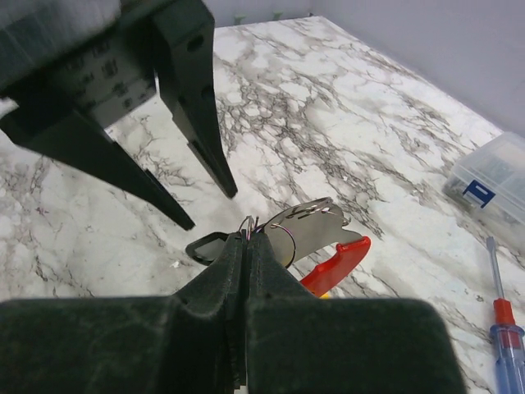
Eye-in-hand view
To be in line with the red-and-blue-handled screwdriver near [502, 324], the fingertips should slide 0.21 meters to the right.
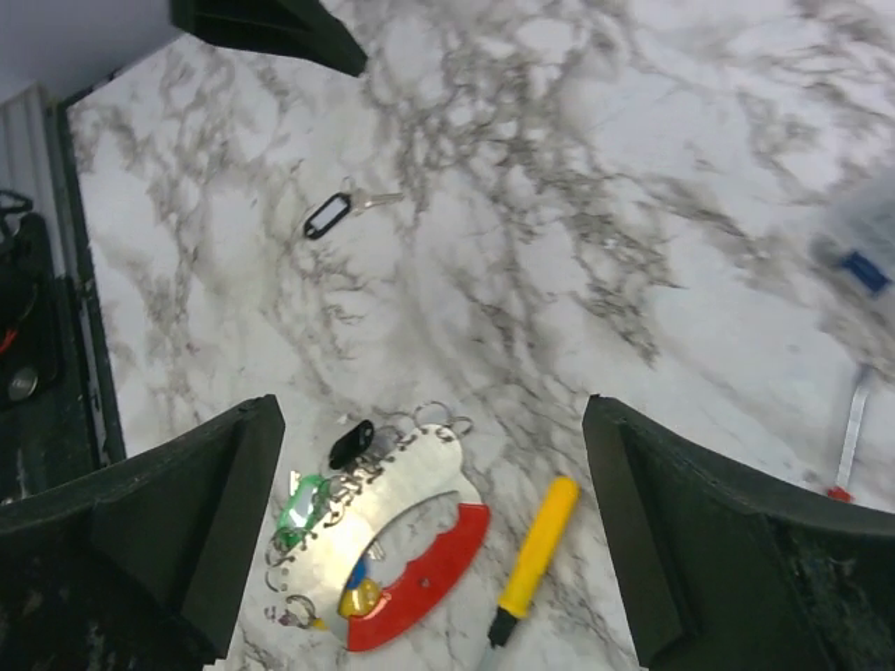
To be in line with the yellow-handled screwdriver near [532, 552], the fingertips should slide 0.05 meters to the right.
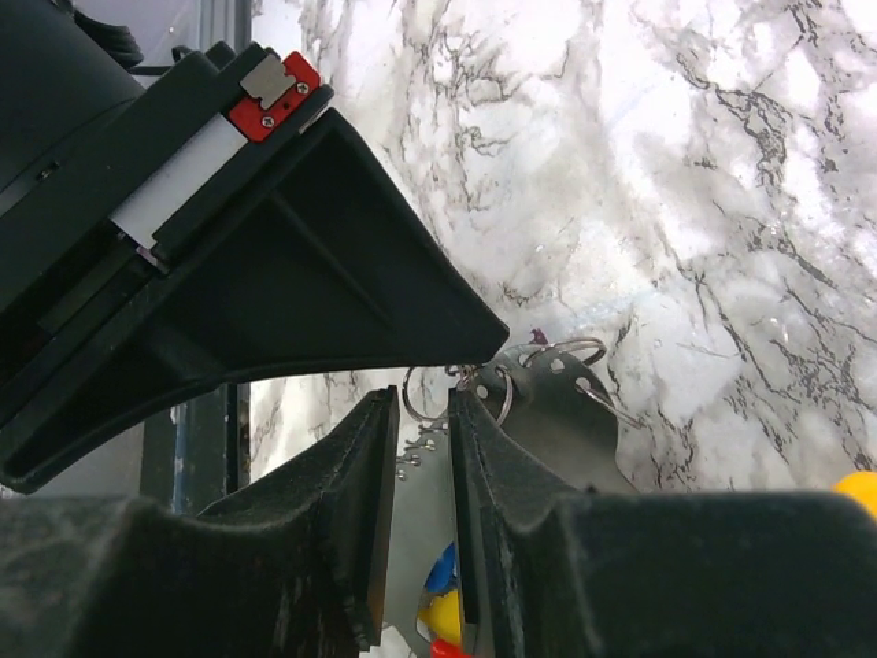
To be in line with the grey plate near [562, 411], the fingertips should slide 0.04 meters to the right.
